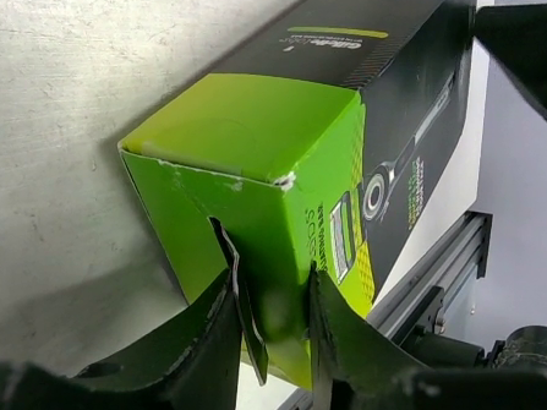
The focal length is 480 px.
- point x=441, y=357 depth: 15.2 inches
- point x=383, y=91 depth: 6.0 inches
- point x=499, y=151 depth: 24.4 inches
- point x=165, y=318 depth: 6.8 inches
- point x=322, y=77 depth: 5.8 inches
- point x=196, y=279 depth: 6.3 inches
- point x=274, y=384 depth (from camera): 9.6 inches
